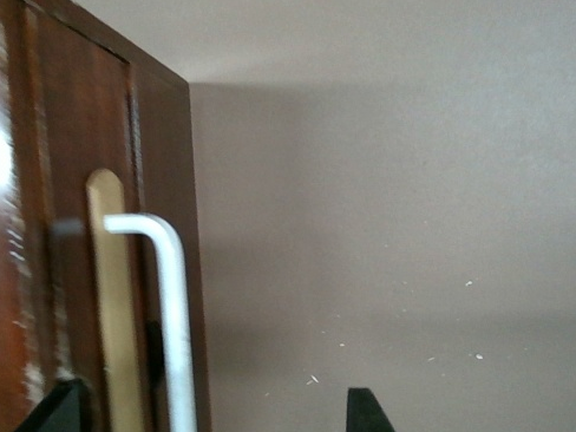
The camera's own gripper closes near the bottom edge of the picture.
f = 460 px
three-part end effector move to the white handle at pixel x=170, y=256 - left 0.8in; up 2.0in; forward 1.5in
